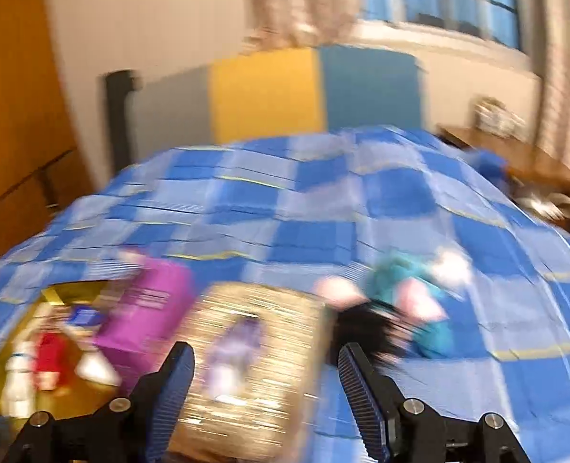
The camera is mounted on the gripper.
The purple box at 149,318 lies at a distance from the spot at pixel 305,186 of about 0.569 m.
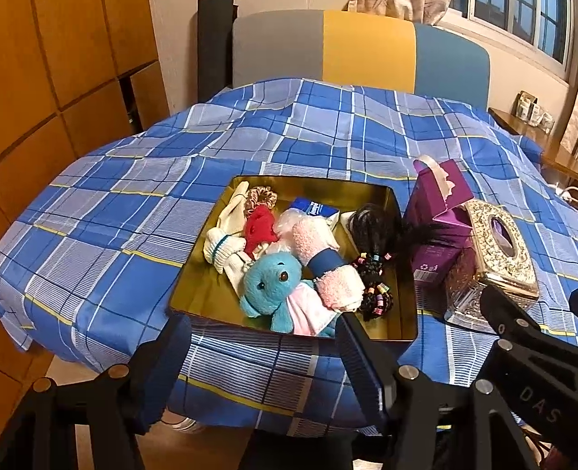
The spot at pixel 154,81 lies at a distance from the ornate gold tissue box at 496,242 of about 1.558 m.
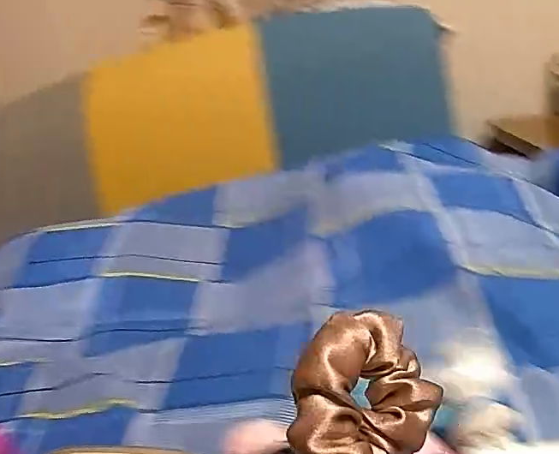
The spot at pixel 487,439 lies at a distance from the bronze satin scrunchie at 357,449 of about 0.263 m.
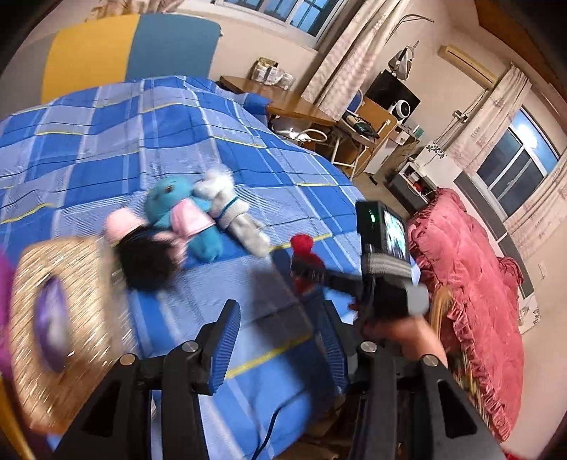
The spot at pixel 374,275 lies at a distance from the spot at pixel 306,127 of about 1.064 m.
